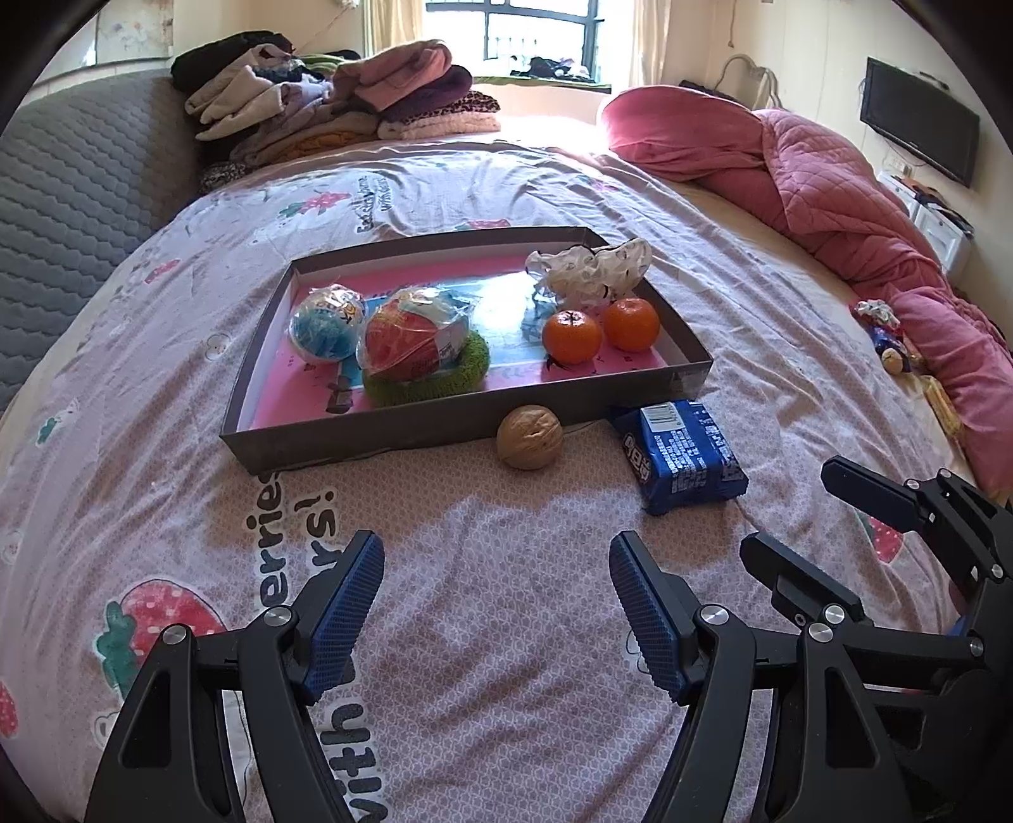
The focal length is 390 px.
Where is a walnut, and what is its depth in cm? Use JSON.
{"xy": [528, 436], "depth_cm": 19.0}
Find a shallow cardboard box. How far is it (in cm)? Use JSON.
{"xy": [442, 431], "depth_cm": 20.8}
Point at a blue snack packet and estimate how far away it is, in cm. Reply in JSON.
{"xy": [684, 456], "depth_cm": 18.3}
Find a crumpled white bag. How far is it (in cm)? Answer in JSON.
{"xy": [595, 270], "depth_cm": 25.2}
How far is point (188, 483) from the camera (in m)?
0.189
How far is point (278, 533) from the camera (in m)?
0.174
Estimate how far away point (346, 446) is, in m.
0.200
